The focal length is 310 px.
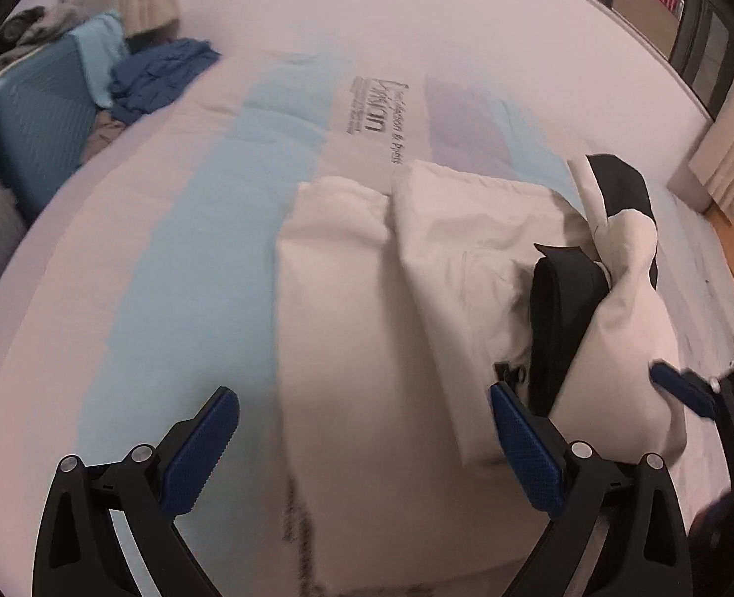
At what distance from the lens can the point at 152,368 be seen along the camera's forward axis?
184 mm

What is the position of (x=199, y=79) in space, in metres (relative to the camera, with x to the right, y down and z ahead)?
(-0.334, -0.447, 0.425)

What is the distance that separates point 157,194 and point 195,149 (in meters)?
0.097

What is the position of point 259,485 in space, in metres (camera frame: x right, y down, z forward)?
(-0.068, 0.118, 0.159)

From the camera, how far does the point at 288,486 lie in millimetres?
161

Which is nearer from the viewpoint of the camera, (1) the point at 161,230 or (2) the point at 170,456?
(2) the point at 170,456

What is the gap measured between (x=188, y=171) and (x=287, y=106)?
8.02 inches

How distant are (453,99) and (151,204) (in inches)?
22.28

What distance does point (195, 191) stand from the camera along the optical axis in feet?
0.983

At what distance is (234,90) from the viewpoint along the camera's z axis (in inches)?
16.48

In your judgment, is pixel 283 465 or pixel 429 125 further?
pixel 429 125

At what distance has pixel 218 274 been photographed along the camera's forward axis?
9.33 inches

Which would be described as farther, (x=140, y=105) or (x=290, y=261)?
(x=140, y=105)

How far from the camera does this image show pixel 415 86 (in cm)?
50.7

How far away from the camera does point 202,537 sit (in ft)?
0.426

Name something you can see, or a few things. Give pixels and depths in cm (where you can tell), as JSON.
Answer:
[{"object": "teal suitcase", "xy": [32, 125]}, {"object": "printed bed cover", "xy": [176, 278], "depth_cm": 22.9}]

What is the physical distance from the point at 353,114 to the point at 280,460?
1.551 ft

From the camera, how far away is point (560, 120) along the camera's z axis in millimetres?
597
